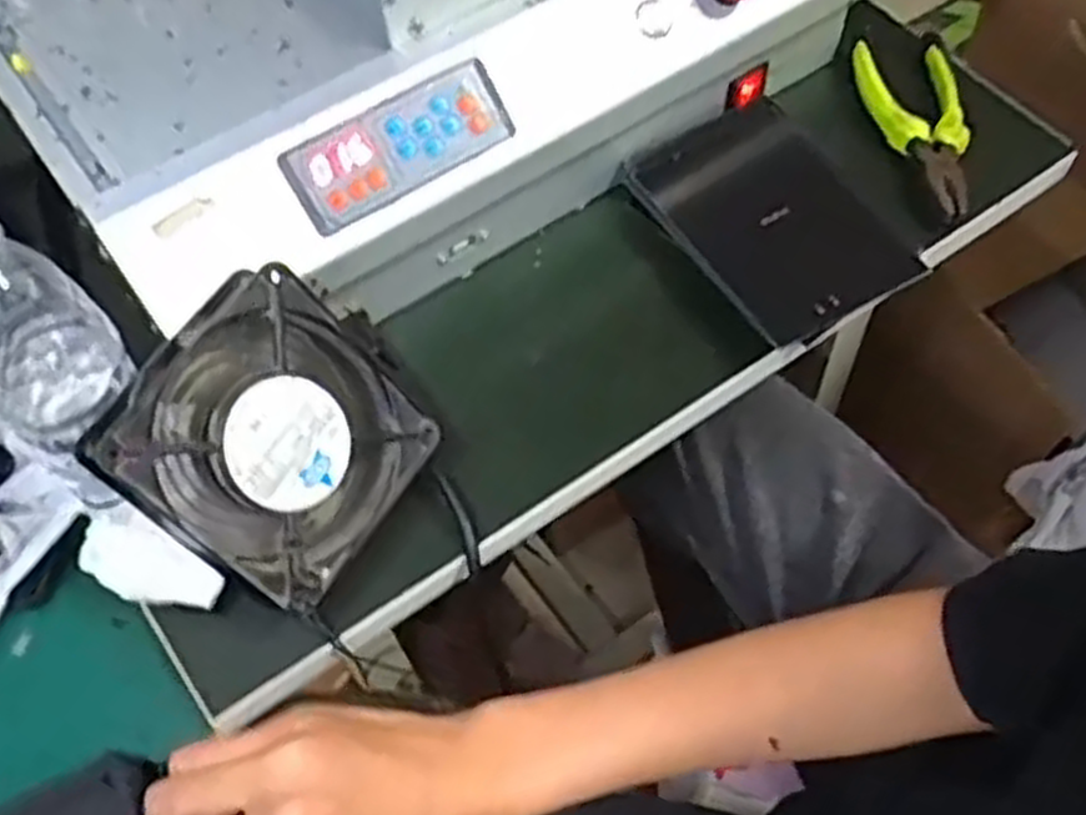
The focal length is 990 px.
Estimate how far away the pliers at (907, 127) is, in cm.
60.1
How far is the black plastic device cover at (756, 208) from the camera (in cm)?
56.8
